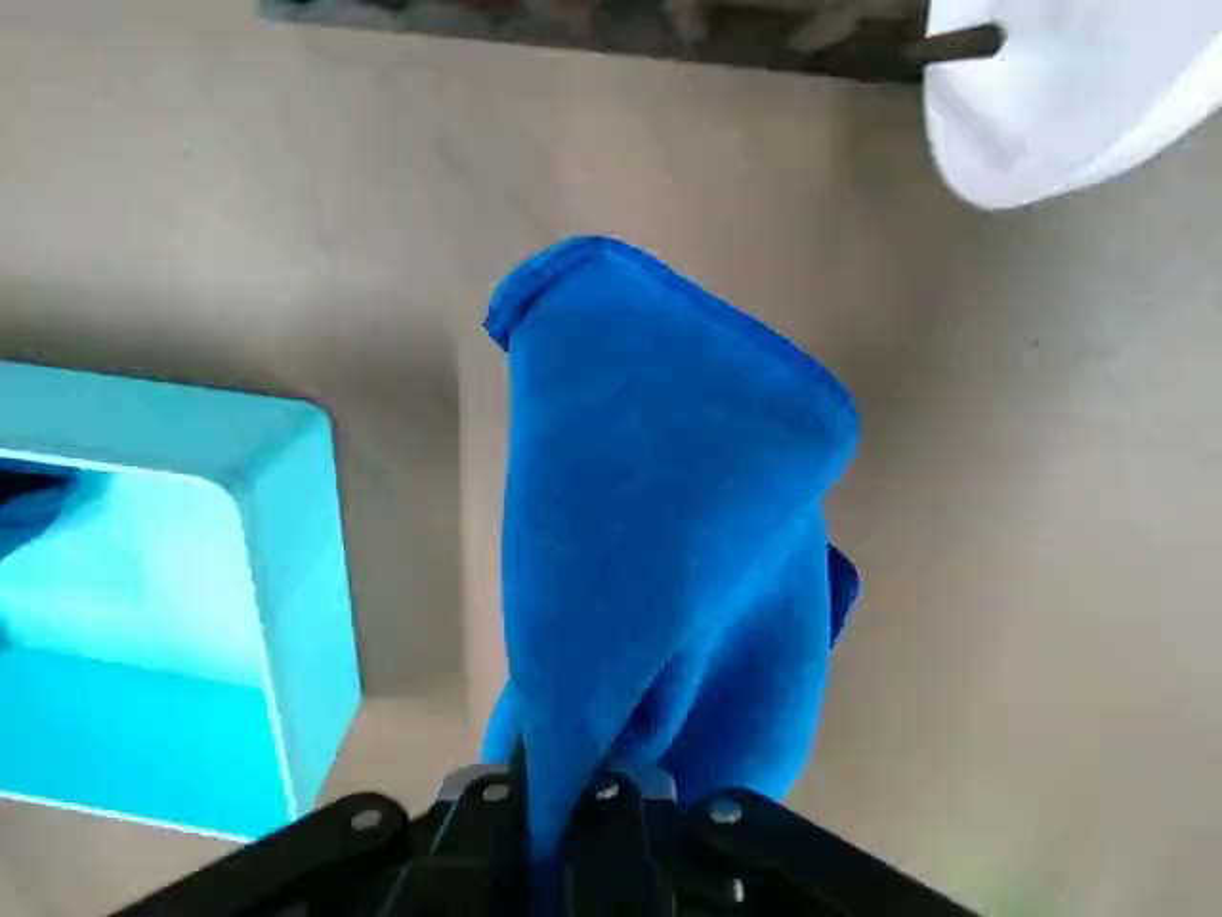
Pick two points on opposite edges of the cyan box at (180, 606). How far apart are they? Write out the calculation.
Actual size ≈ 24.7 cm
Edges: (180, 386), (180, 826)
Size in the image = 826 - 386 = 440 px
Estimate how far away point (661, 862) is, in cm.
9.4
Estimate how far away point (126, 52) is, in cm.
32.3
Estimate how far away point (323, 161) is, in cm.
33.3
